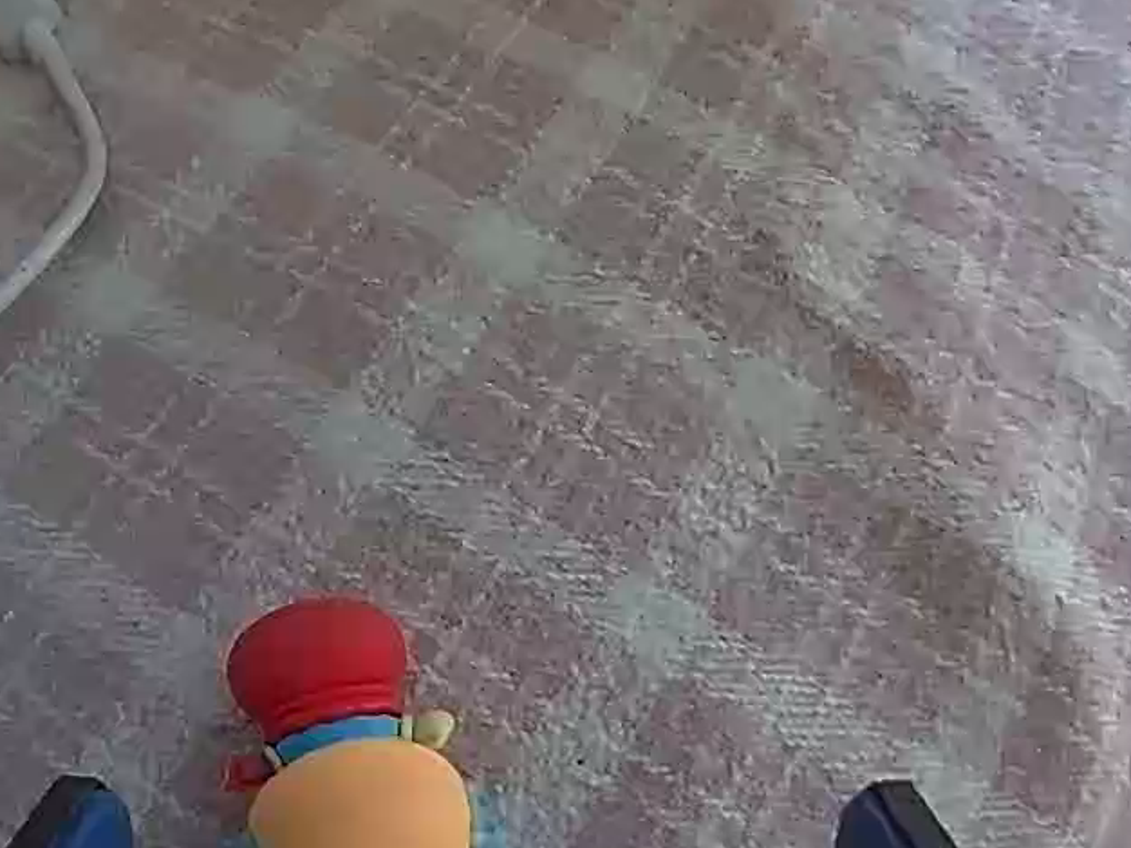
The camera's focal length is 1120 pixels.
- If this image were displayed mirrored, would the red cap near (311,662) show up on the left or right half?
- right
- If you pull the plaid cloth near (822,337) toward the centre of the photo, on which side of it are you, right or left?
- left
